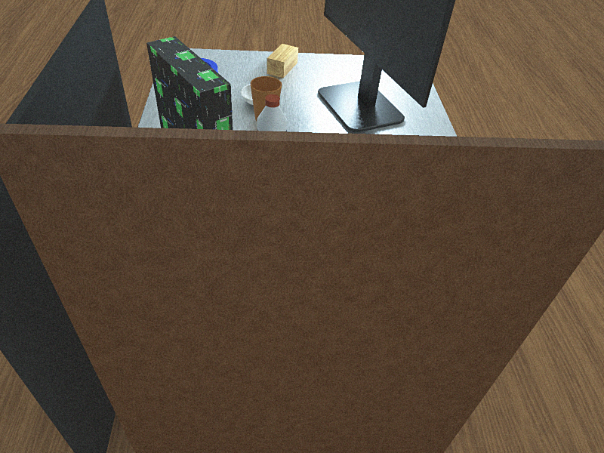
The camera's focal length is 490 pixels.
From the lens, the block at [281, 60] is about 1.4 metres away.
Going straight from the monitor at [390, 48] to the block at [281, 60] covers 0.4 metres.
The range from the camera to the monitor at [390, 48] is 1.1 metres.
The point at [257, 71] has a depth from the camera of 1.4 metres.
The estimated depth of the point at [348, 115] from the camera is 1.3 metres.
